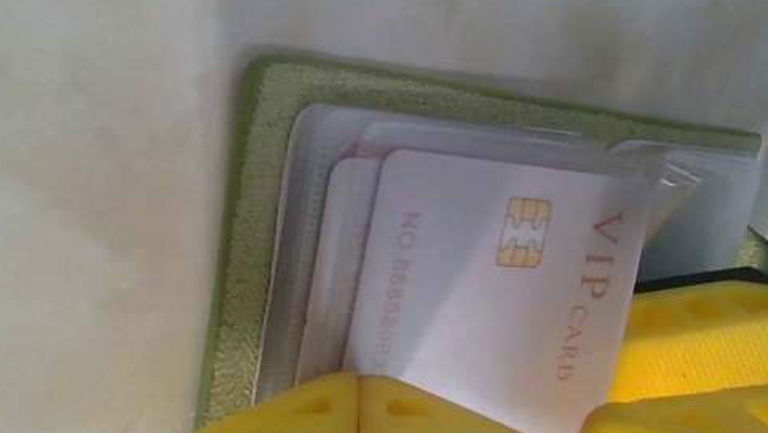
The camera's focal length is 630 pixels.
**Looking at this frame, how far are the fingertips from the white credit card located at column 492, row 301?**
1.0 inches.

